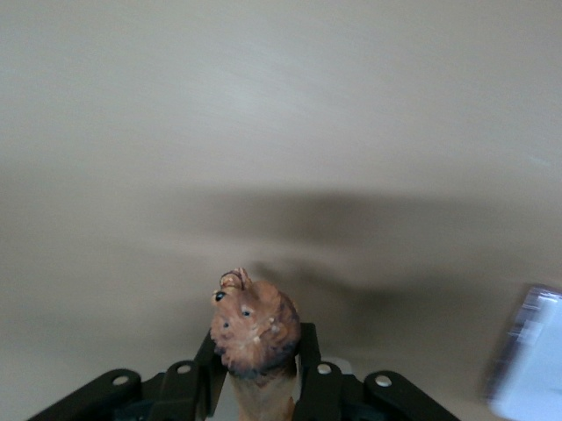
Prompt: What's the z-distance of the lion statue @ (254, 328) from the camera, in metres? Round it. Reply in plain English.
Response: Its depth is about 0.12 m.

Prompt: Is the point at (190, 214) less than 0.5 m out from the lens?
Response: yes

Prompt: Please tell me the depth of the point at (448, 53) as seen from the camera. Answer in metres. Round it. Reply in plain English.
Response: Roughly 0.19 m.

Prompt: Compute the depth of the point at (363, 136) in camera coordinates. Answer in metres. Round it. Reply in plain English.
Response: I'd say 0.20 m.

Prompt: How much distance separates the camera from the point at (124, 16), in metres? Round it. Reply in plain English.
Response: That's 0.19 m.

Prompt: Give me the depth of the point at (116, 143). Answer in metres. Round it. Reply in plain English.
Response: It's roughly 0.20 m from the lens.

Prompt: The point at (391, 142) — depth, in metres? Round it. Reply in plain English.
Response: The depth is 0.20 m.

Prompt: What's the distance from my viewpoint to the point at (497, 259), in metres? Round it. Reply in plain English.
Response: Somewhere near 0.21 m.

